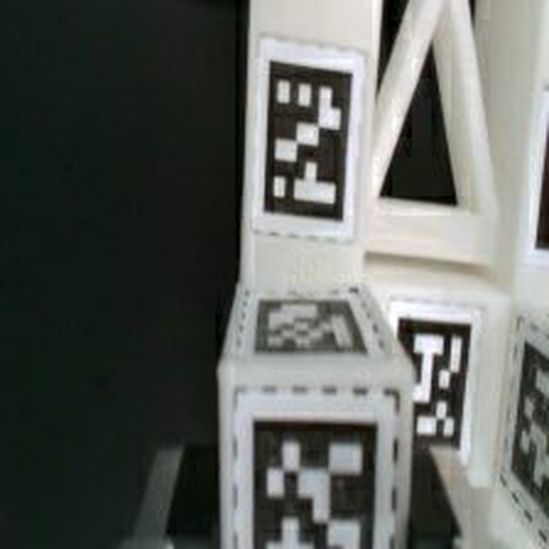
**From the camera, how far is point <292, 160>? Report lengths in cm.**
It's 9.1 cm away.

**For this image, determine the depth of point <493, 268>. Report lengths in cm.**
Depth: 10.3 cm.

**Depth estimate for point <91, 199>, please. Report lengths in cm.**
Maybe 18.3 cm.

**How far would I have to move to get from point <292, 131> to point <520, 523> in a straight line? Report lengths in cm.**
~7.4 cm

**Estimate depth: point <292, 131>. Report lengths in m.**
Point <292, 131> sits about 0.090 m away.

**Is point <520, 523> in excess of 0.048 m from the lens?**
yes

